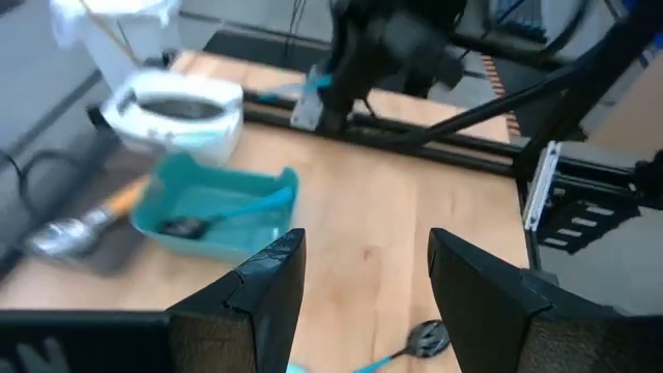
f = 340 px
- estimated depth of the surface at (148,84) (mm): 609
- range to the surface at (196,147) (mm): 523
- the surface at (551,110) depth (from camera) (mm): 553
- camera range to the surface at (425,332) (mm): 433
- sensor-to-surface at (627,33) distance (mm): 420
